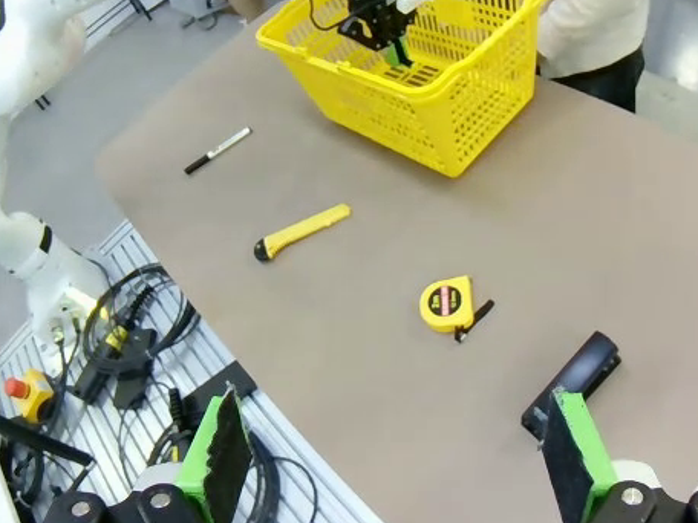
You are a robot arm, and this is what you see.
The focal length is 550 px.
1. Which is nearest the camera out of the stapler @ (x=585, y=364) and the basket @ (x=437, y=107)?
The stapler
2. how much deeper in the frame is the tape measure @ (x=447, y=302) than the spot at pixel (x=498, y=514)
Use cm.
12.5 cm
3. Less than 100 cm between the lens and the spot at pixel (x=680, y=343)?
Yes
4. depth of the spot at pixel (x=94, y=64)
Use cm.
372.4 cm
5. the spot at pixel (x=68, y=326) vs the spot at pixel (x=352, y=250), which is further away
The spot at pixel (x=68, y=326)
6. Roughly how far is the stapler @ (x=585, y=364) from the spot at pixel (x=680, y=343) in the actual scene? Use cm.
12.3 cm
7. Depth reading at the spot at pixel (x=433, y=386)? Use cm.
58.2 cm
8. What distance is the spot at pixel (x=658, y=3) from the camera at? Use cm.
207.0 cm
